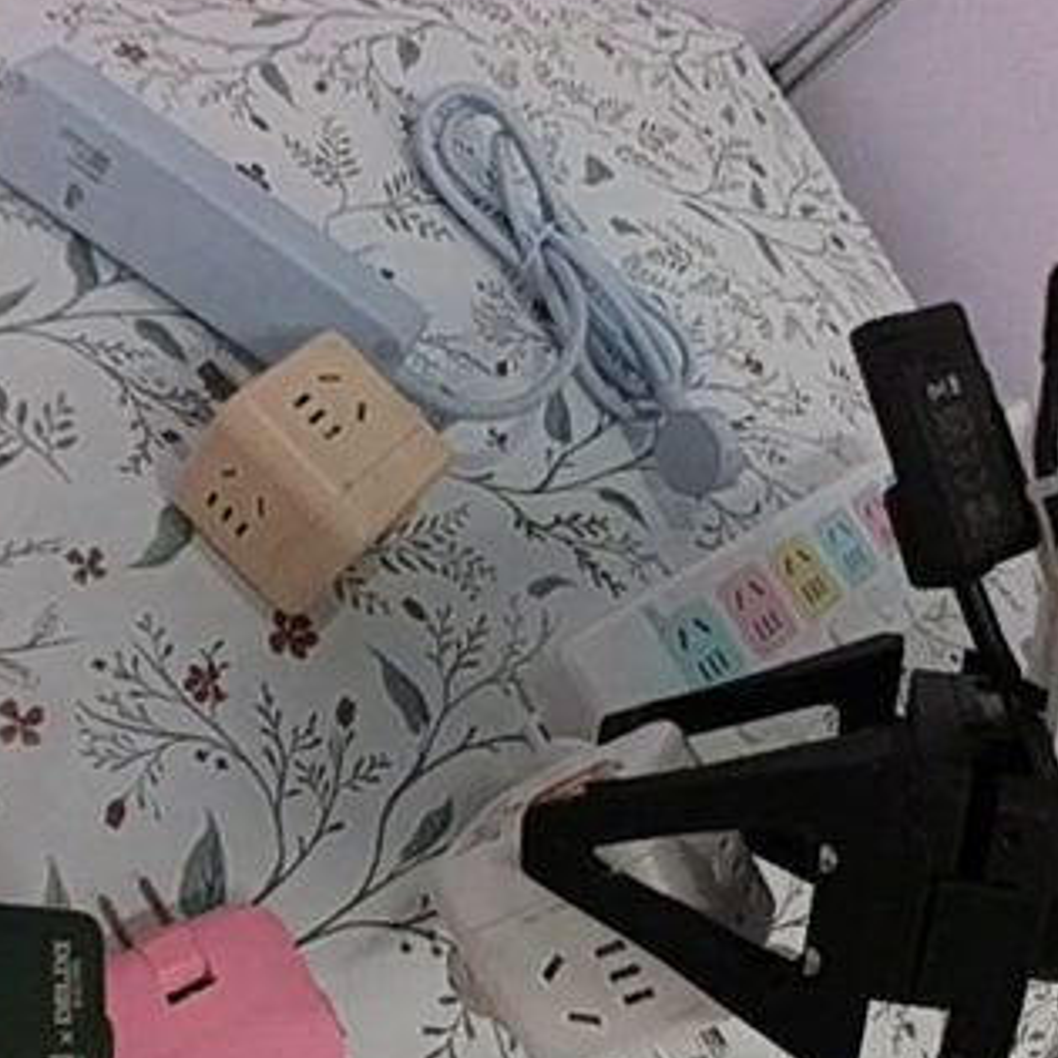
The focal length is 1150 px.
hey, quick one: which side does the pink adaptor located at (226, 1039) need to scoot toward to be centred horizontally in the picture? Right.
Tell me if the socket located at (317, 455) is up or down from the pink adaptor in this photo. Up.
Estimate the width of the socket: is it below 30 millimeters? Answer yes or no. No.
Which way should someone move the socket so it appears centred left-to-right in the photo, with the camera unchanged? Right.
